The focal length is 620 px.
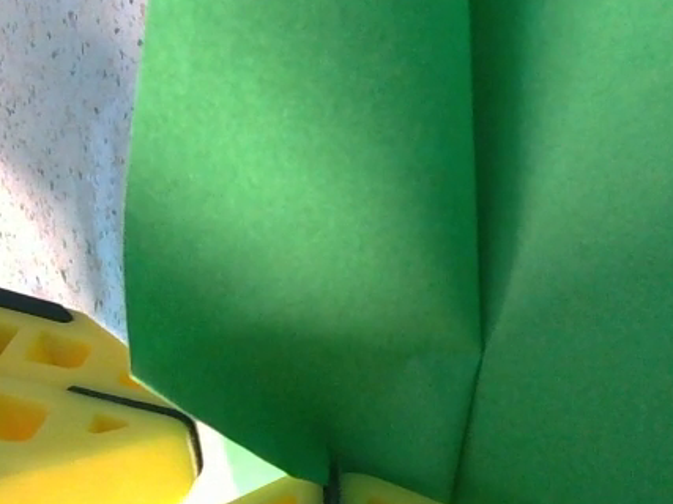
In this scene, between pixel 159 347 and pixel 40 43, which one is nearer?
pixel 159 347

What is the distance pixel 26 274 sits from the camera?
22.6 centimetres

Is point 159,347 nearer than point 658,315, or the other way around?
point 658,315

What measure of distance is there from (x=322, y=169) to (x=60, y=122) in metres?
0.129

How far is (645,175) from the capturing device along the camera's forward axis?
0.213 feet

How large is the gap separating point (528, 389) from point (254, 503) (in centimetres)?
3.8

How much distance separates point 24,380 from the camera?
0.102m

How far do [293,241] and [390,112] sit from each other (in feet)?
0.066

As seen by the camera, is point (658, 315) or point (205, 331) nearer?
point (658, 315)

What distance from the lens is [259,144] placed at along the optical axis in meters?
0.078

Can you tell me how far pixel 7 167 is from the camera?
0.222 metres

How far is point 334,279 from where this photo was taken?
80 millimetres

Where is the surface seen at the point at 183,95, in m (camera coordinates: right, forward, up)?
(-0.020, 0.081, 0.020)

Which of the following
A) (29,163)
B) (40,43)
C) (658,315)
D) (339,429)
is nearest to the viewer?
(658,315)

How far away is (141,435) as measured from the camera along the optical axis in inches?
3.91

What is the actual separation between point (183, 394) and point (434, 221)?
48 millimetres

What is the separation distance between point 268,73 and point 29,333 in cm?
7.3

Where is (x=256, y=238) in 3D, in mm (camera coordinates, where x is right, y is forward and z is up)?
(-11, 81, 2)

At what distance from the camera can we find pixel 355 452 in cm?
8.8

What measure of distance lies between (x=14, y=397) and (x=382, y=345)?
0.061 meters

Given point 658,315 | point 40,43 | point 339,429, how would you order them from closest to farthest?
point 658,315 → point 339,429 → point 40,43

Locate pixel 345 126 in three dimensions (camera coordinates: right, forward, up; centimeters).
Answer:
(0.1, 7.5, 1.5)

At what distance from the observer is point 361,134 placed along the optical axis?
0.075 metres
